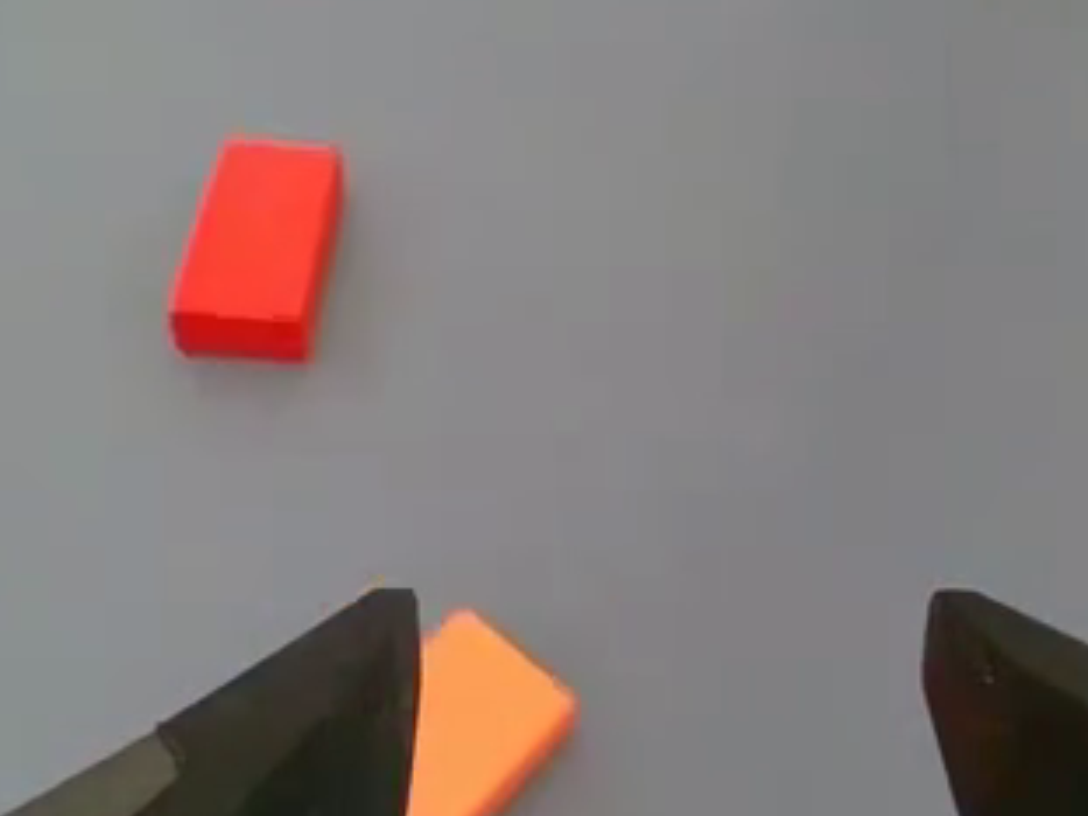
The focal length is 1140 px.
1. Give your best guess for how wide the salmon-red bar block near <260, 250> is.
about 3.3 cm
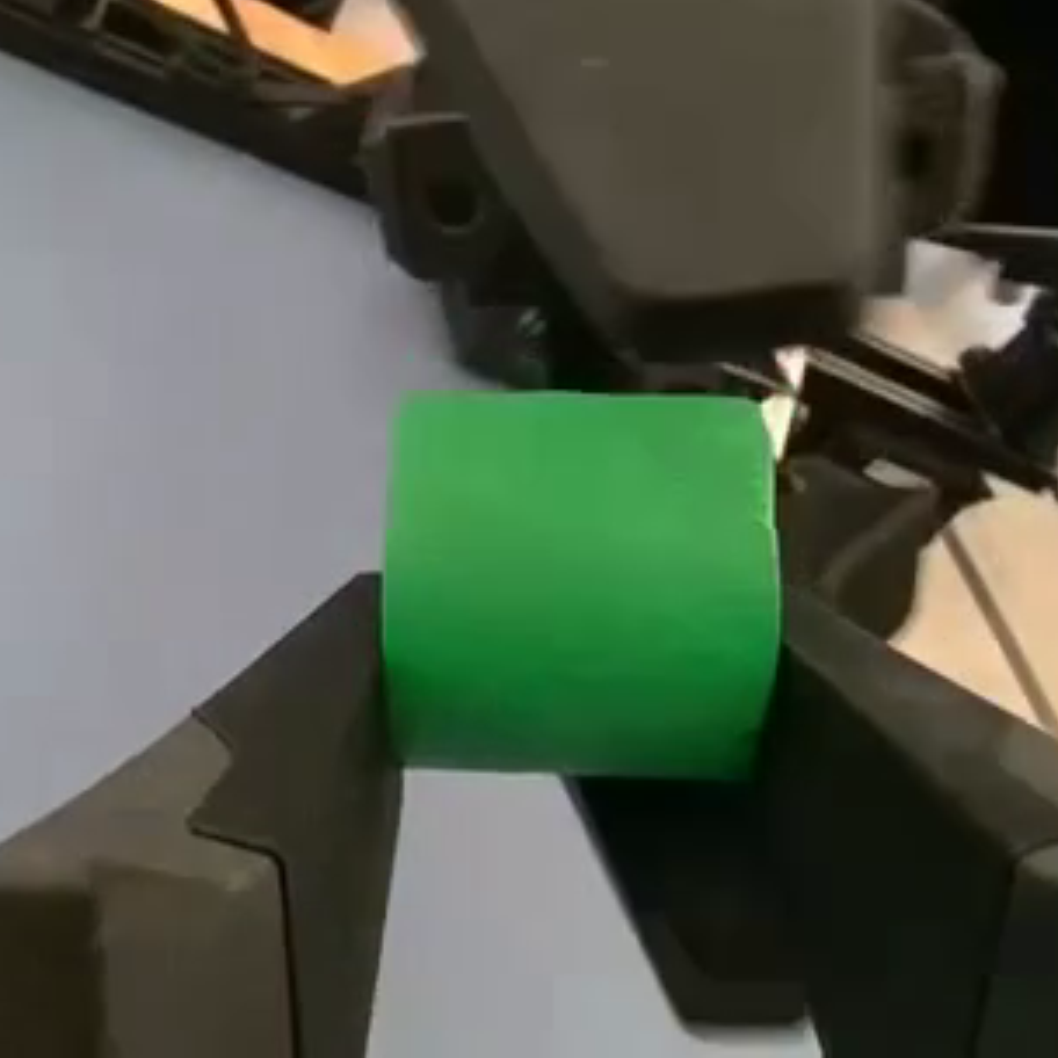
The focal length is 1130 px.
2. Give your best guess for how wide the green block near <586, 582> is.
about 3.0 cm
